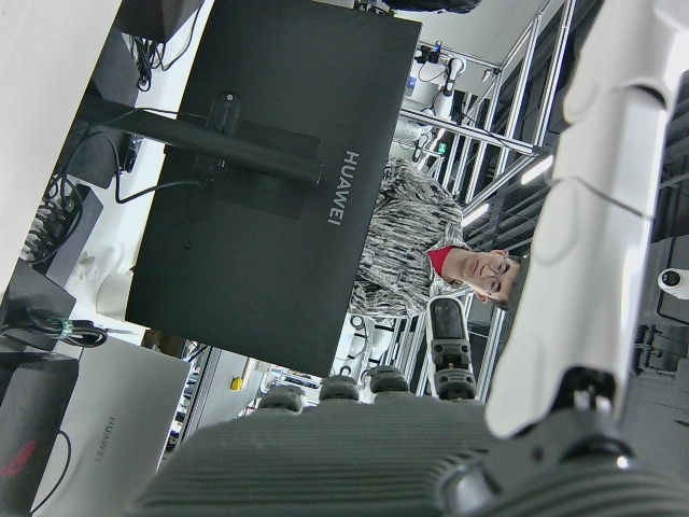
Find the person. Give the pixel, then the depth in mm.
x=419, y=259, 1598 mm
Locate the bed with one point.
I don't see the bed anywhere in the frame.
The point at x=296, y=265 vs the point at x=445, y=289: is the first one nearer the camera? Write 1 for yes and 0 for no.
1
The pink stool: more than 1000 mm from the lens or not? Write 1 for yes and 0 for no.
The camera can't see the pink stool from here.
